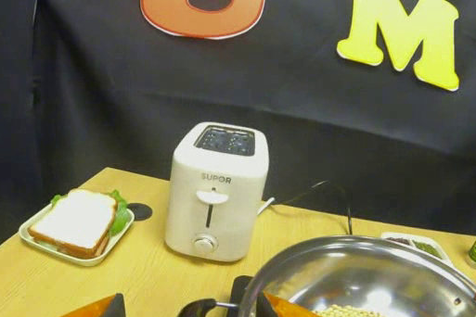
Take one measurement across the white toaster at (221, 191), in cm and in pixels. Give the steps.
Real size ≈ 11.2 cm
Opposite edges: (170, 183), (261, 199)
Apparent size = √((261 − 170)² + (199 − 183)²) = 92 px
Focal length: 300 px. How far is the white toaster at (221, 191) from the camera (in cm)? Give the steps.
Distance from the camera = focal length × real size / apparent size = 300 × 11.2 / 92 = 36.5 cm
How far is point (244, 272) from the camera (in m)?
0.38
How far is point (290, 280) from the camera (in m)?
0.23
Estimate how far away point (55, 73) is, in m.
0.60
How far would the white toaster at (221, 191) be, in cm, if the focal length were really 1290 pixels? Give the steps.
Distance from the camera = focal length × real size / apparent size = 1290 × 11.2 / 92 = 157.0 cm
